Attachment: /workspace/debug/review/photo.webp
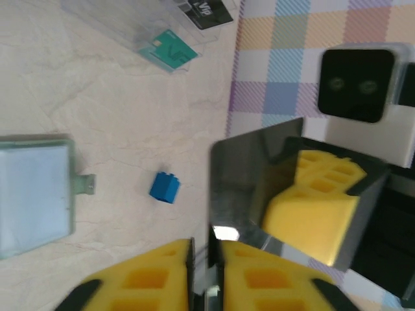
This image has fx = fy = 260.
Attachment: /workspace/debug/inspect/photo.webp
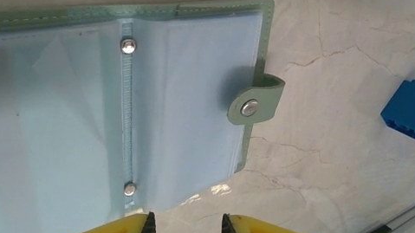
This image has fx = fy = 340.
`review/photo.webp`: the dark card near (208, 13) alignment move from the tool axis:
right 0.01 meters / up 0.10 meters
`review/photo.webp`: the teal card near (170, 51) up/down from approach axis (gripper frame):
up 0.05 meters
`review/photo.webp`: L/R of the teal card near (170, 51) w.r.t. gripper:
left
